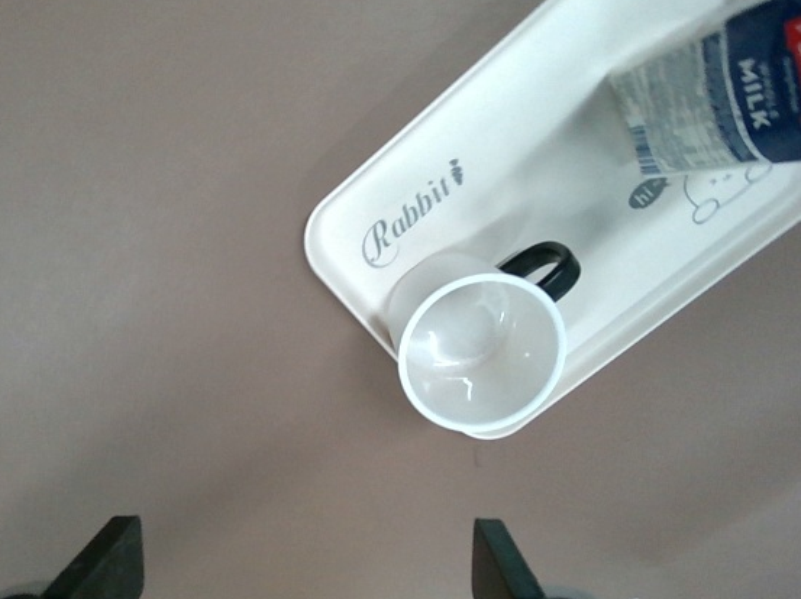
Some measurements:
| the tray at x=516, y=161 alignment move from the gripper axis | Right: 124 mm, up: 159 mm |
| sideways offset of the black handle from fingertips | Right: 134 mm |
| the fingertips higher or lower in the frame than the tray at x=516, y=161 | Lower |
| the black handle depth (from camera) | 355 mm |
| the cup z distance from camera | 402 mm |
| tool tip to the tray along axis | 216 mm |
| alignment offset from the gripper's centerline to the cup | Right: 107 mm, up: 45 mm |
